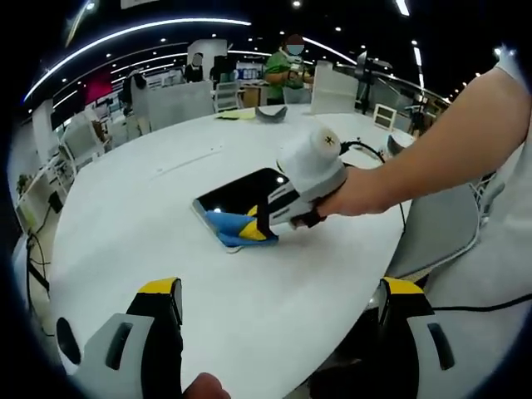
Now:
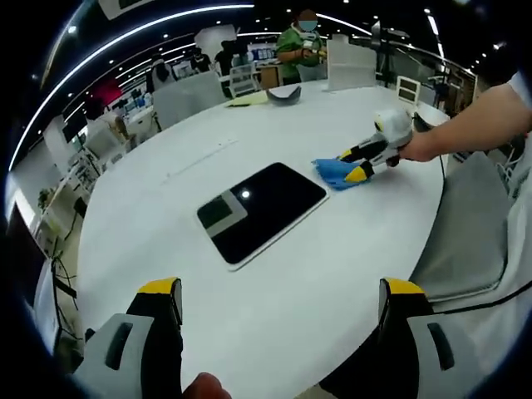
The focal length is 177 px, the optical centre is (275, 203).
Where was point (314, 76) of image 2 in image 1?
[297, 100]
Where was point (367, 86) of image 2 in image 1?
[346, 112]
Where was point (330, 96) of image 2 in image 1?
[311, 118]
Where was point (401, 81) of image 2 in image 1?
[379, 108]
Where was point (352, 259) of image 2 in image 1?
[338, 244]
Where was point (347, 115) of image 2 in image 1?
hidden
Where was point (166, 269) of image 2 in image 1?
[159, 253]
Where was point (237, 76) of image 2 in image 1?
[222, 92]
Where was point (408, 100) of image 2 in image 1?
[383, 127]
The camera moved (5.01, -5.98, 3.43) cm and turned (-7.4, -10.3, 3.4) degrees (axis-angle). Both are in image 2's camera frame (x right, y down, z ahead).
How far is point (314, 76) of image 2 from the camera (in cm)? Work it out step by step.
Same point in image 1: (297, 100)
Lens distortion: too large to triangulate
Depth ≈ 127.9 cm
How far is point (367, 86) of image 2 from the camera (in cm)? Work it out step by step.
Same point in image 1: (346, 112)
Lens distortion: too large to triangulate
Depth ≈ 109.5 cm
